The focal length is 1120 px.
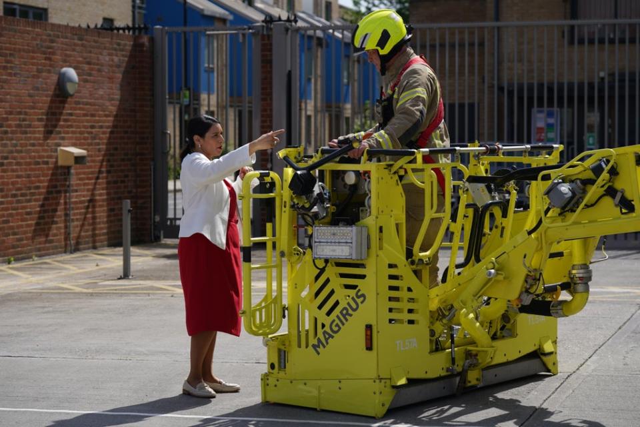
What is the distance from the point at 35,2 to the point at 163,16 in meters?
6.73

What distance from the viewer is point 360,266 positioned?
6.52 meters

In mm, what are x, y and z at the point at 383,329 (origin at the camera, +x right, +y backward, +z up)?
(363, -6453, -666)

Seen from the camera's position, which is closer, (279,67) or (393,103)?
(393,103)

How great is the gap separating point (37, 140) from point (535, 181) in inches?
377

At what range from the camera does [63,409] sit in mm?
6934

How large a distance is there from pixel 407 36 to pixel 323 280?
1721 mm

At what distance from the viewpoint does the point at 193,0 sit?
1640 inches

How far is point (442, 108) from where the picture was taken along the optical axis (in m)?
7.23

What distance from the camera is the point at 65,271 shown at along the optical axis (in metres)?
13.8

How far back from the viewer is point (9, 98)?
14367 millimetres

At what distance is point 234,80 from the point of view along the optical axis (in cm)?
1711

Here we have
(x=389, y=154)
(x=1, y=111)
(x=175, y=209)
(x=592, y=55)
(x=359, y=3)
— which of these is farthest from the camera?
(x=359, y=3)

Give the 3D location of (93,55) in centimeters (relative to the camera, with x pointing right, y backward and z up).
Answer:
(-322, -1591, 225)

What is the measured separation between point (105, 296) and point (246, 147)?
17.3 feet

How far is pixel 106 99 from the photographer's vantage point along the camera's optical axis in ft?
53.4

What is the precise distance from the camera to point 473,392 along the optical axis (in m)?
7.15

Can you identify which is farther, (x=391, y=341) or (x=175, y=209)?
(x=175, y=209)

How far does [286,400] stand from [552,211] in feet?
6.49

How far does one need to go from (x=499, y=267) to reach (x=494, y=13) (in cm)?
2039

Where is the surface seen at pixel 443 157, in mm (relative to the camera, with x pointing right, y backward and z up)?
(787, -7168, 360)

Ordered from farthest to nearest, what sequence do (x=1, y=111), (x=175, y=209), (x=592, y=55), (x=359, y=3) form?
(x=359, y=3), (x=592, y=55), (x=175, y=209), (x=1, y=111)

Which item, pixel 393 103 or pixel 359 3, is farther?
pixel 359 3
